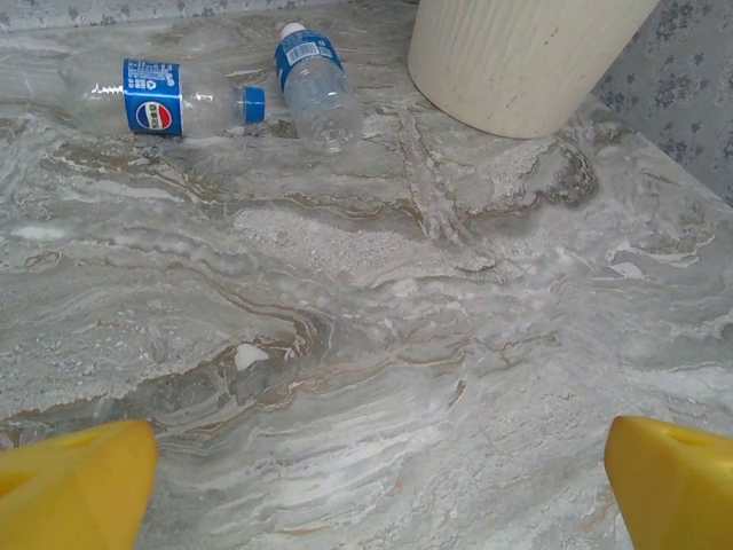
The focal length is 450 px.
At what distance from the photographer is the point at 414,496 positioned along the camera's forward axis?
0.28 metres

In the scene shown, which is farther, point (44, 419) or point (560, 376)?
point (560, 376)

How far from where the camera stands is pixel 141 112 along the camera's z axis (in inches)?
14.30

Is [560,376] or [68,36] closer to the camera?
[560,376]

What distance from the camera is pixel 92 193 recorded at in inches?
13.81

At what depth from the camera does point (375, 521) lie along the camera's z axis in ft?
0.86

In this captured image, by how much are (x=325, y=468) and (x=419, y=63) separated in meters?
0.45

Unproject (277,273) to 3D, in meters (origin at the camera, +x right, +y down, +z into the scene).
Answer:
(-0.072, -0.002, 0.346)

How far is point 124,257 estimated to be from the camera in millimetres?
325

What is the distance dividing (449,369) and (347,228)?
0.15m

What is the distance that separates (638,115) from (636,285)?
14.79 inches

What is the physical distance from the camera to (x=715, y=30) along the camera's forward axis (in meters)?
0.56

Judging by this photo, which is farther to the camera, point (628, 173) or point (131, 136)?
point (628, 173)

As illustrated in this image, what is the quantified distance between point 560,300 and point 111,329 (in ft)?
1.15

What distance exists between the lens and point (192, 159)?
0.39 m

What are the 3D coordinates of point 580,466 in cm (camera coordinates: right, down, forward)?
(14.5, 13.3, 30.9)

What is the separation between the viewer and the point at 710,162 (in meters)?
0.61

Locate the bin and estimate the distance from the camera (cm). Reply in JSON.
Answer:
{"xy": [515, 57], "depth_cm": 43.6}
